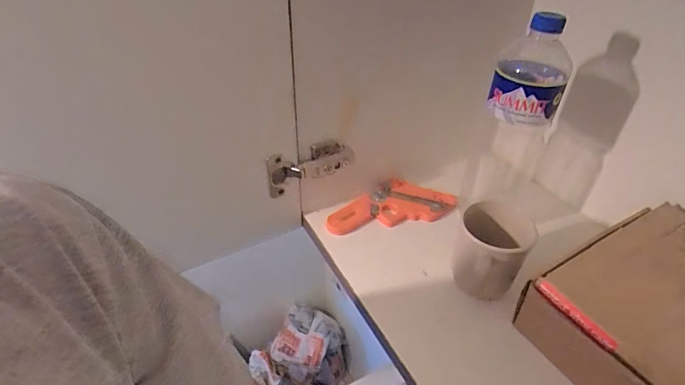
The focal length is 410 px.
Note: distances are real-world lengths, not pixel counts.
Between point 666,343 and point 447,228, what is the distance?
0.257 meters

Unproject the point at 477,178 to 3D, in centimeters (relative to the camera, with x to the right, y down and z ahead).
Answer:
(21.2, -2.1, 64.2)

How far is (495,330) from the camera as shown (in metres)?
0.432

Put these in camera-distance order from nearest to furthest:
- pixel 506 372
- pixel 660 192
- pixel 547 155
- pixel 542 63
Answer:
pixel 506 372 → pixel 542 63 → pixel 660 192 → pixel 547 155

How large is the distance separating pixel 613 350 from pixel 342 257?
286mm

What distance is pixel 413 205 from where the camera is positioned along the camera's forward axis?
0.573 meters

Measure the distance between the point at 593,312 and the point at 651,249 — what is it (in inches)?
4.26

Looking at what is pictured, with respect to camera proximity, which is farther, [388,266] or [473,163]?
[473,163]

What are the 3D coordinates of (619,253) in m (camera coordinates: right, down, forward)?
(0.278, 0.062, 0.412)

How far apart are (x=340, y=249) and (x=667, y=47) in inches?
17.16

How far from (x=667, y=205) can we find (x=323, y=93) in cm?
41.7

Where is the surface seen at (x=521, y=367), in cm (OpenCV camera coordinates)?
(17.8, 17.4, 40.8)

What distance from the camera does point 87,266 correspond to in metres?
0.210

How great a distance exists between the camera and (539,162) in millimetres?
641

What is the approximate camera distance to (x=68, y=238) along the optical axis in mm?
209

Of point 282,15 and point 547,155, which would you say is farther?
point 547,155

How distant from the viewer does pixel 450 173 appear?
0.662 meters

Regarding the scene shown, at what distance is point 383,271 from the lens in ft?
1.630

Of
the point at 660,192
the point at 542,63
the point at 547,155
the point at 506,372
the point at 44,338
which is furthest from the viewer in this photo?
the point at 547,155

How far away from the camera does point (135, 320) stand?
0.764ft

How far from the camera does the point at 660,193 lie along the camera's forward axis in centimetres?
53.5

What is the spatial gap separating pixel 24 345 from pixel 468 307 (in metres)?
0.398

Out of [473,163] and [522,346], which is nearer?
[522,346]
